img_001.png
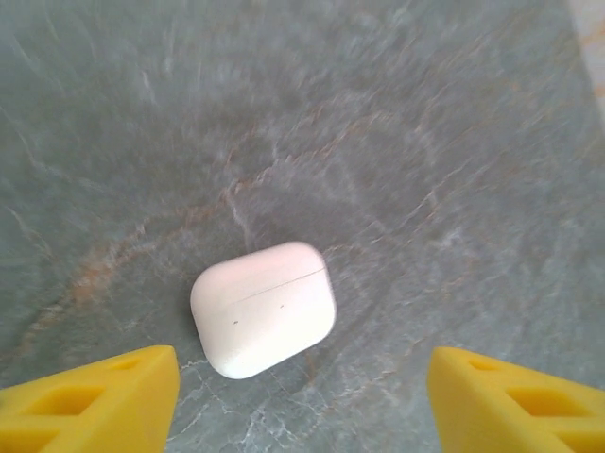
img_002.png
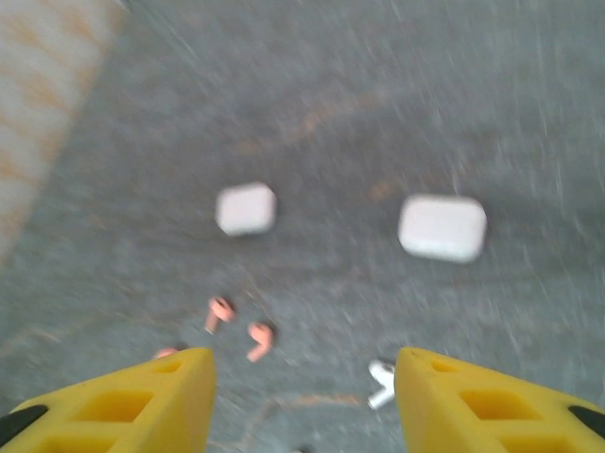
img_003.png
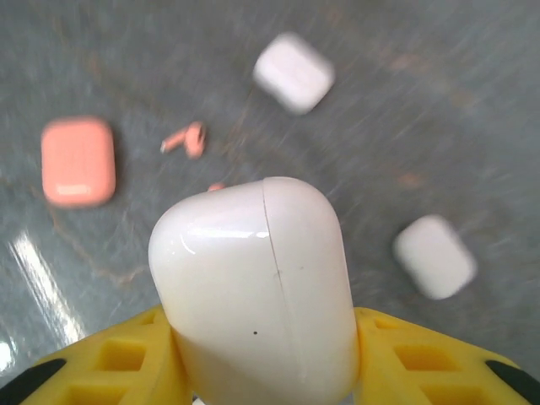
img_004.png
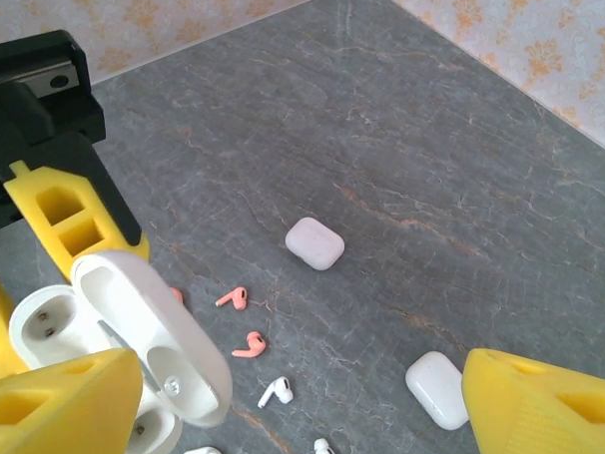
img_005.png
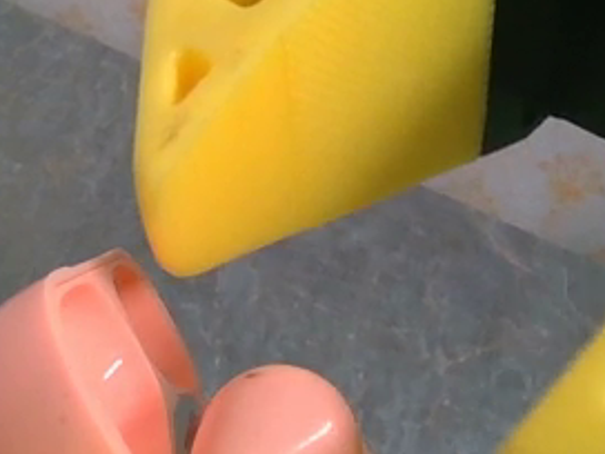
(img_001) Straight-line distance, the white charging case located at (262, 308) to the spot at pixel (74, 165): 9 centimeters.
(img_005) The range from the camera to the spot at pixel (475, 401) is 54 centimeters.
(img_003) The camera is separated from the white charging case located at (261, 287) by 7 centimeters.
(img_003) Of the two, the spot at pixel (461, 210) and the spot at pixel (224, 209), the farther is the spot at pixel (461, 210).
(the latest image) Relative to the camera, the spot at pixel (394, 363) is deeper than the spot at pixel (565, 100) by 41 centimeters.
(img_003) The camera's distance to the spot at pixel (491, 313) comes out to 27 centimeters.
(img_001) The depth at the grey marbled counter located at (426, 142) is 25 centimeters.
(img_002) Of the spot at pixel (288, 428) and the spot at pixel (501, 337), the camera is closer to the spot at pixel (501, 337).
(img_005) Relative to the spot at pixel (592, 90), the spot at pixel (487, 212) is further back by 66 centimeters.
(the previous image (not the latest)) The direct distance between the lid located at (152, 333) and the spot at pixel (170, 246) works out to 35 centimeters.
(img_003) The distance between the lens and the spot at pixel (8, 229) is 22 centimeters.
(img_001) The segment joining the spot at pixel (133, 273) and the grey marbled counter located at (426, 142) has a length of 20 centimeters.
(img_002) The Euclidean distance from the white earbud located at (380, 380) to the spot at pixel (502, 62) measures 28 centimeters.
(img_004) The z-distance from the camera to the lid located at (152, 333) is 11 centimeters.
